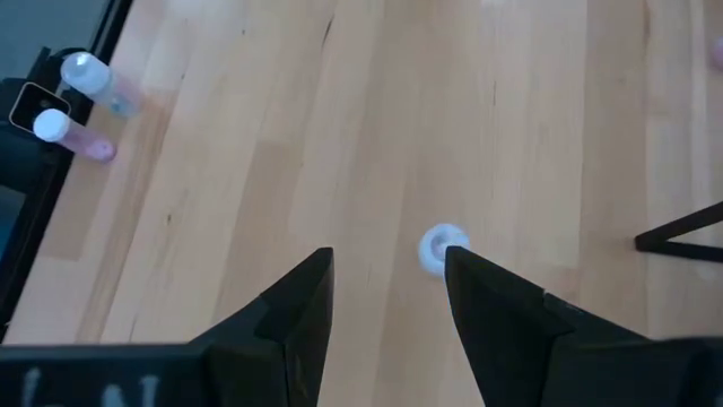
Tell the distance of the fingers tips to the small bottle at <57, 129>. Around 329 mm.
